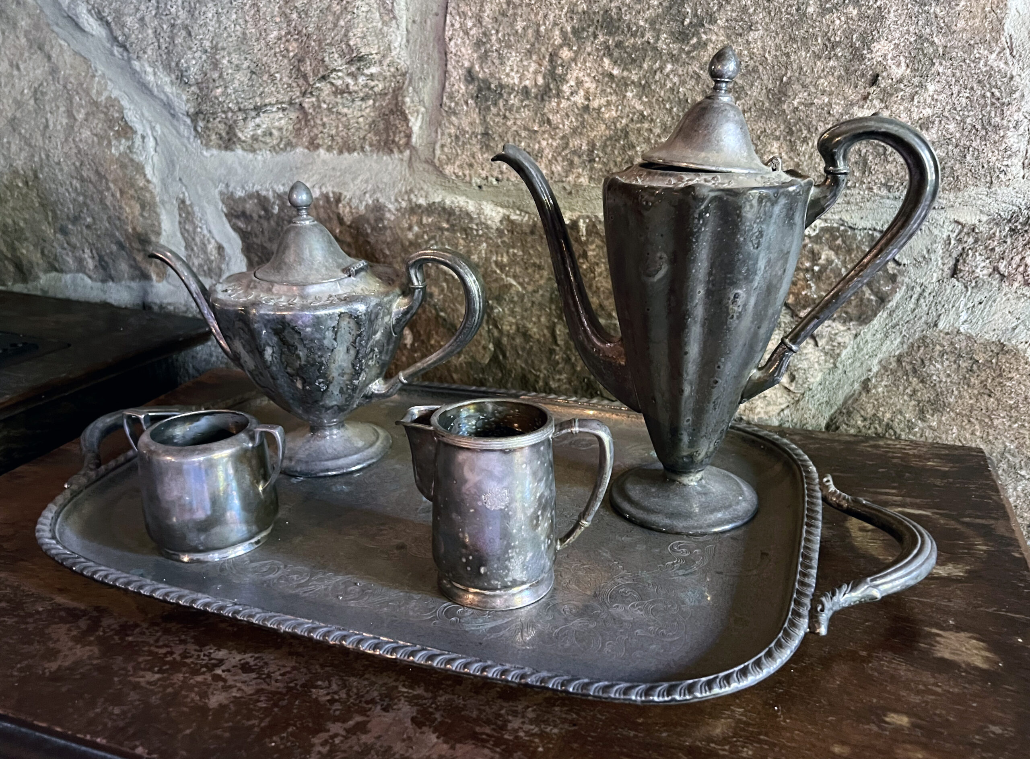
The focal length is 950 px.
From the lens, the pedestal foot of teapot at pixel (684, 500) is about 574 mm away.
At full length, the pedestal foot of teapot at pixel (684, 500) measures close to 89 mm.
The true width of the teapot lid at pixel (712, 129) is 64 mm.
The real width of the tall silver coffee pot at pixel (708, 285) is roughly 250 mm.
